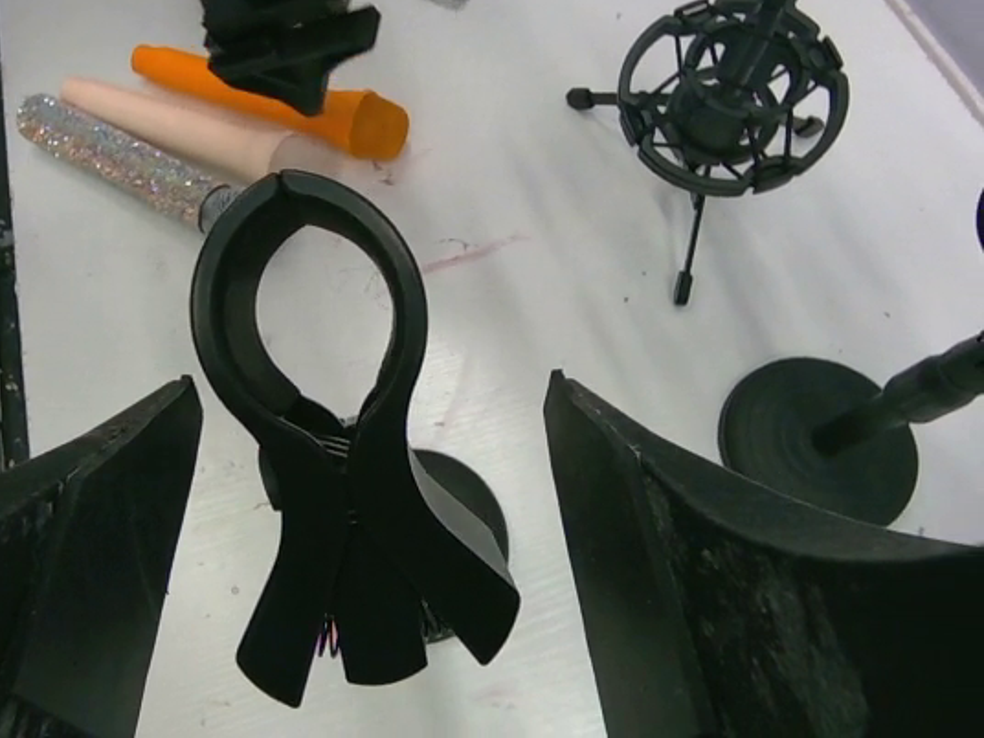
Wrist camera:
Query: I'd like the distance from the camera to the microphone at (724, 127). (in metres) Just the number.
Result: 0.316
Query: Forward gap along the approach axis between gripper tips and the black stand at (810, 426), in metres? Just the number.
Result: 0.134
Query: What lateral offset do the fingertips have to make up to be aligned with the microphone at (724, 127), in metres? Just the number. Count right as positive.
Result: 0.150
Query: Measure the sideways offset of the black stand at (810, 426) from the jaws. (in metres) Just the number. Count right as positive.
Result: 0.250
